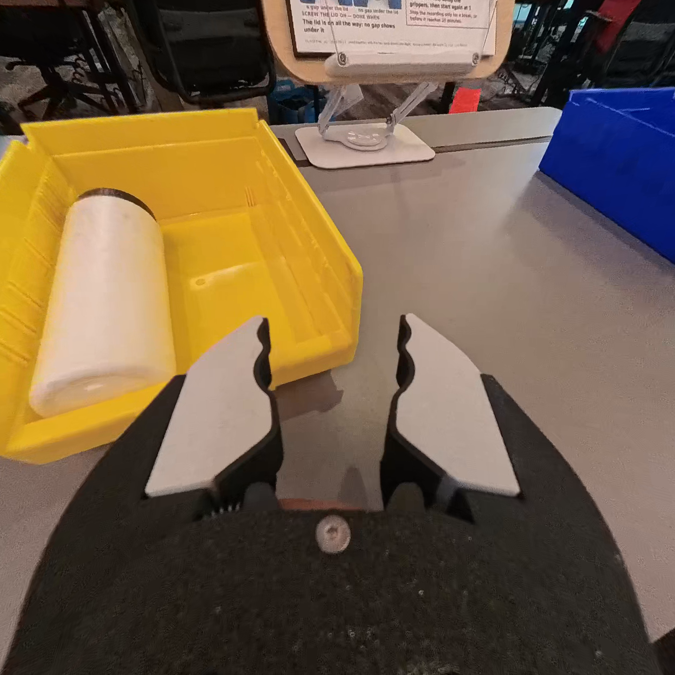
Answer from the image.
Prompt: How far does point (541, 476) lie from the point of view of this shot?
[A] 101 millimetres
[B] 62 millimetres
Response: B

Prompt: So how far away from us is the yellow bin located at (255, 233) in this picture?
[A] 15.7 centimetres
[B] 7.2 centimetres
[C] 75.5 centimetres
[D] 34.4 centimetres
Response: D

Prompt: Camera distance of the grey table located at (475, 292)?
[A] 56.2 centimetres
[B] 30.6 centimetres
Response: B

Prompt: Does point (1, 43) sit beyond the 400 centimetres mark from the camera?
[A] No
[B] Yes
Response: A

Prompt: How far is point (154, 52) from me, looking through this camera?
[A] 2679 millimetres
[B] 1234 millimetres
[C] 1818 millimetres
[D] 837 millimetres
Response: B

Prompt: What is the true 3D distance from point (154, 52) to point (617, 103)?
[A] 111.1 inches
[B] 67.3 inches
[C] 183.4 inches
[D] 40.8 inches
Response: B

